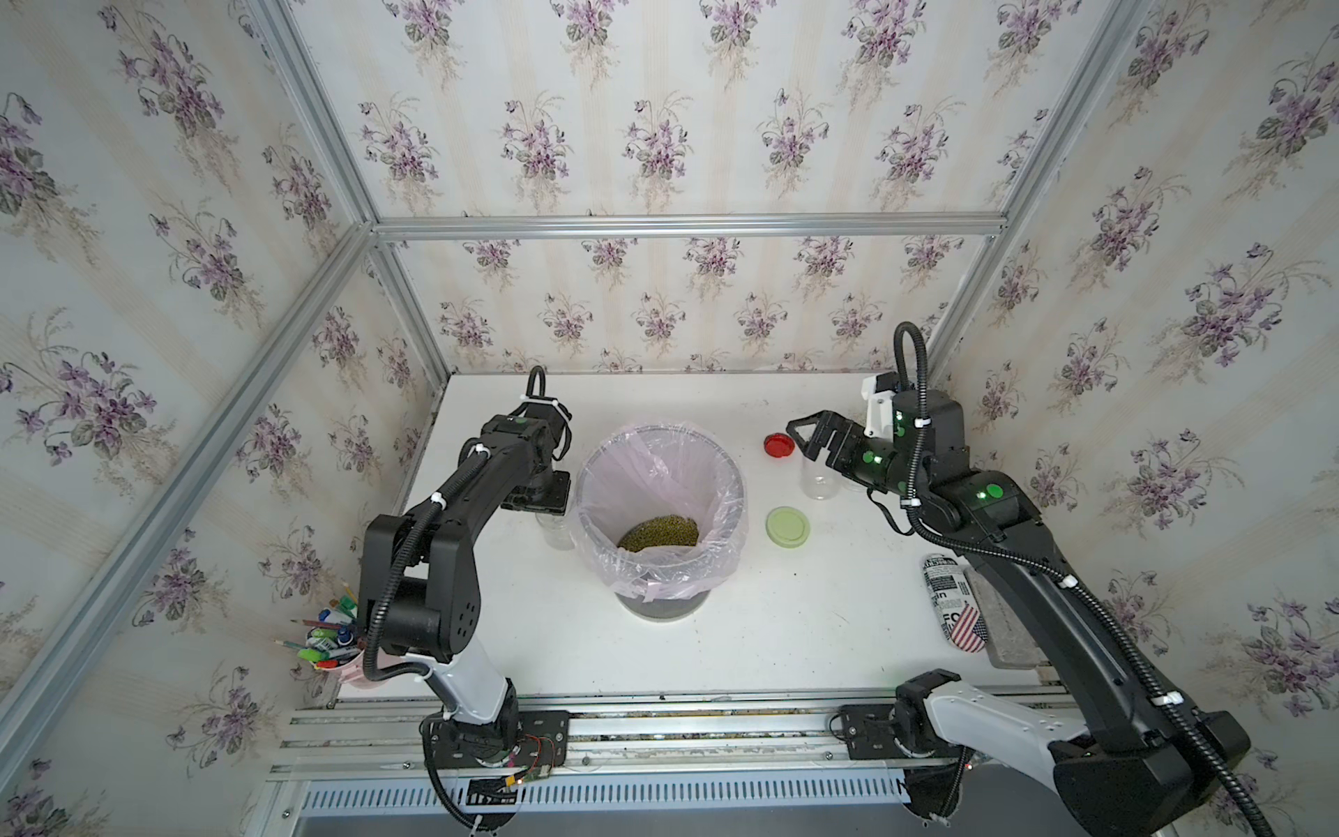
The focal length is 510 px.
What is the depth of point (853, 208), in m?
0.984
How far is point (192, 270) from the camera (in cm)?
62.0
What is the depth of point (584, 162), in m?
0.911
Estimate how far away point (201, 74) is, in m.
0.629
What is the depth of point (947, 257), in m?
1.055
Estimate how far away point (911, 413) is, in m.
0.535
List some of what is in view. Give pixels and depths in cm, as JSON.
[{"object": "mesh bin with pink bag", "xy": [660, 517], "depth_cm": 95.2}]
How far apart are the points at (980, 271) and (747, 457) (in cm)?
60.9
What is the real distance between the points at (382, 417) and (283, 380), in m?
0.302
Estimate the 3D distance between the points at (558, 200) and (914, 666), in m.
1.016
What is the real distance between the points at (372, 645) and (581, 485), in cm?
35.8
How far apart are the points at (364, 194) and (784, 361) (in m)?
0.933
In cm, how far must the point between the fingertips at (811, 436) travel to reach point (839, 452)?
10.9
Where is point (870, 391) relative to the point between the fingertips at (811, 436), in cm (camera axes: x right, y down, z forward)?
5.7, -6.0, -7.4
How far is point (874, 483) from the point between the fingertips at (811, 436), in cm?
14.3
